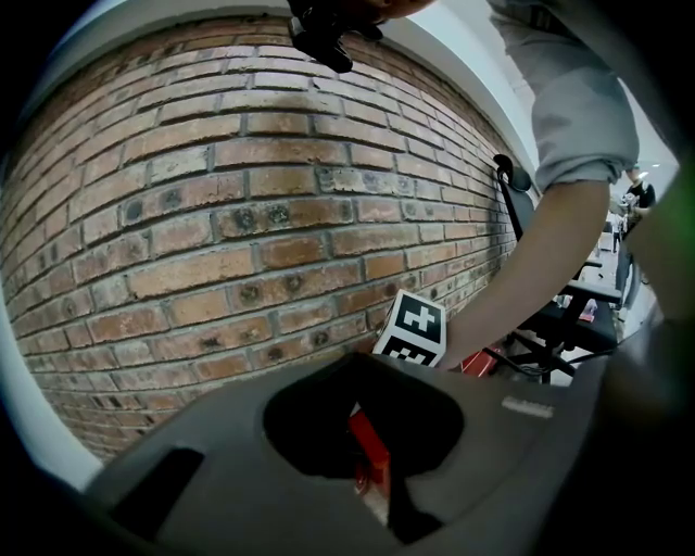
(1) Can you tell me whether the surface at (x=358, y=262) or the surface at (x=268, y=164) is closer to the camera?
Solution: the surface at (x=268, y=164)
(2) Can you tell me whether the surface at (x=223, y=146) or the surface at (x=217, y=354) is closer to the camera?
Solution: the surface at (x=223, y=146)
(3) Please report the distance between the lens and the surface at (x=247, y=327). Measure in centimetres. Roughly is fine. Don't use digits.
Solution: twenty-five centimetres
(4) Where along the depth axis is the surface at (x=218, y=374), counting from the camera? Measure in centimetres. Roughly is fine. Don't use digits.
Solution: twenty-three centimetres
